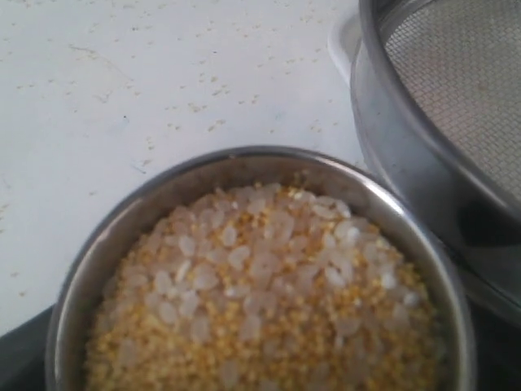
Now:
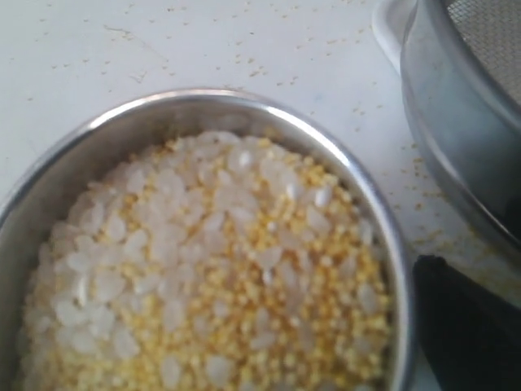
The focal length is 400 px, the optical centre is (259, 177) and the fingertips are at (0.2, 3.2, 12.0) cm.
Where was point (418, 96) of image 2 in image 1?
[365, 115]
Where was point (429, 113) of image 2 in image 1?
[374, 132]
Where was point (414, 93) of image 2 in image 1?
[361, 113]
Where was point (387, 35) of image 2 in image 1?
[341, 55]
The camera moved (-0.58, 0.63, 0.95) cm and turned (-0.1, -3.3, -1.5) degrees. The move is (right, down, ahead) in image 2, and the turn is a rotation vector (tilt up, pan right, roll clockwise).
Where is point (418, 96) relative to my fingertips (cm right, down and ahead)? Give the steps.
Match in image 1: (365, 115)
Lens distortion: small
With the camera's turn undone = (365, 115) rotated by (0.1, 3.3, 1.5) degrees = (392, 116)
Shift in x = 392 - 418 = -26 px
Pixels from centre = 392 - 259 = 133 px
Depth = (focal length * move right - pixels from centre * move ahead) / shift = (400 * (-0.58) - 133 * 0.95) / (-26) = (-232 - 126.35) / (-26) = -358.35 / (-26) = 13.8 cm
Right of the camera = (x - centre x) * depth / focal length = (418 - 259) * 13.8 / 400 = 5.5 cm
Down from the camera = (y - centre y) * depth / focal length = (96 - 177) * 13.8 / 400 = -2.8 cm
From the fingertips = (right, down, depth) - fingertips = (5.5, -2.8, 13.8) - (0.2, 3.2, 12.0) = (5.3, -6.0, 1.8) cm
If I closed now, would that point be between the fingertips? no
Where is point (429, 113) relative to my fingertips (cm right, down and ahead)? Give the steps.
Match in image 1: (374, 132)
Lens distortion: small
With the camera's turn undone = (374, 132) rotated by (0.1, 3.3, 1.5) degrees = (401, 134)
Shift in x = 401 - 429 = -28 px
Pixels from centre = 401 - 259 = 142 px
Depth = (focal length * move right - pixels from centre * move ahead) / shift = (400 * (-0.58) - 142 * 0.95) / (-28) = (-232 - 134.9) / (-28) = -366.9 / (-28) = 13.1 cm
Right of the camera = (x - centre x) * depth / focal length = (429 - 259) * 13.1 / 400 = 5.6 cm
Down from the camera = (y - centre y) * depth / focal length = (113 - 177) * 13.1 / 400 = -2.1 cm
From the fingertips = (right, down, depth) - fingertips = (5.6, -2.1, 13.1) - (0.2, 3.2, 12.0) = (5.4, -5.3, 1.1) cm
If I closed now, would that point be between the fingertips? no
